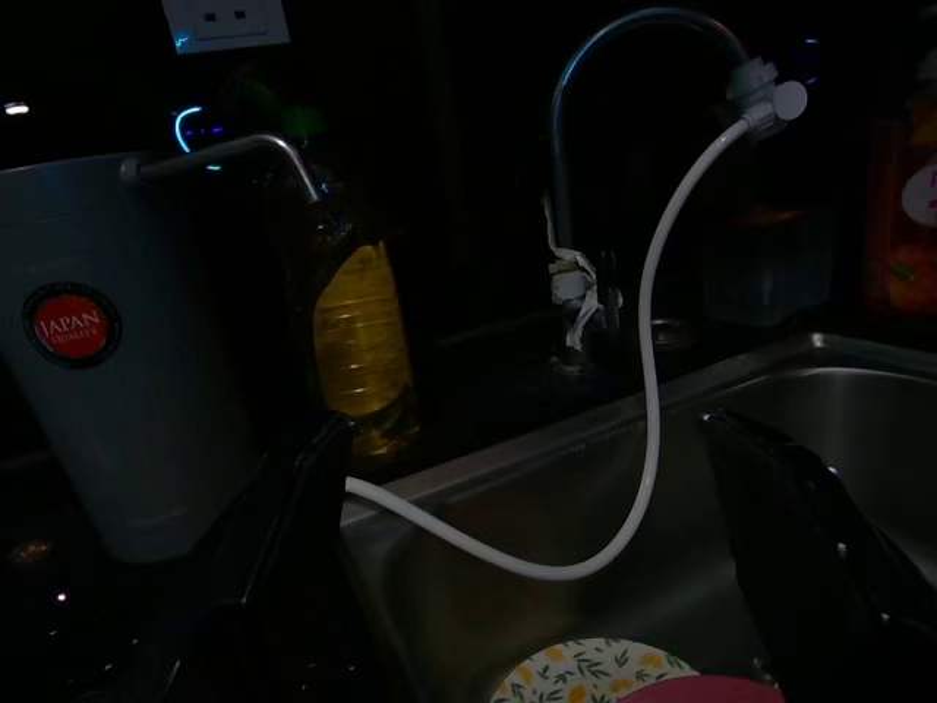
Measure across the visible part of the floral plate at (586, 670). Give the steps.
True size ~ 14.4 cm
Edges: (511, 670), (694, 670)
Apparent size = 694 - 511 = 183 px
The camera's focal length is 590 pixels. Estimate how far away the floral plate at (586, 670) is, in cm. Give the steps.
Distance from the camera = focal length * true size / apparent size = 590 * 14.4 / 183 = 46.4 cm
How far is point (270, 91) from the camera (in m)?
0.381
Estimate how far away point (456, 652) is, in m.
0.439
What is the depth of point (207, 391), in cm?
36.5
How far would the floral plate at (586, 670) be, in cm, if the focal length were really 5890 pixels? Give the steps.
Distance from the camera = focal length * true size / apparent size = 5890 * 14.4 / 183 = 463.5 cm
